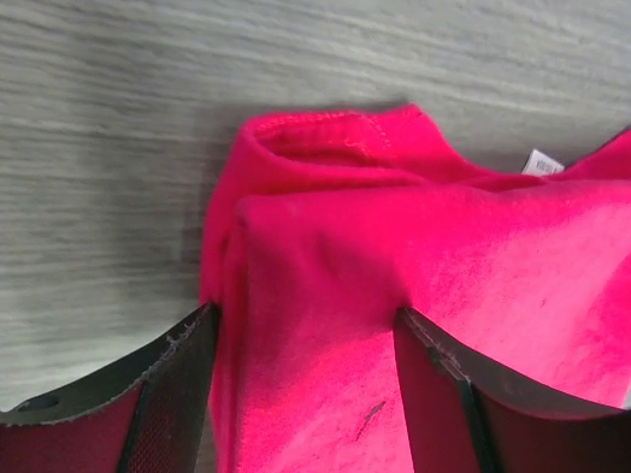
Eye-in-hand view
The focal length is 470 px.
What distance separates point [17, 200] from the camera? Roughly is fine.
5 in

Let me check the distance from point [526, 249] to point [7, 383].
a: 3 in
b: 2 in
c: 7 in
c

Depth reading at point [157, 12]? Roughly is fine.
5 in

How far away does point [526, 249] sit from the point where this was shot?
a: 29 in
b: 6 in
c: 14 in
b

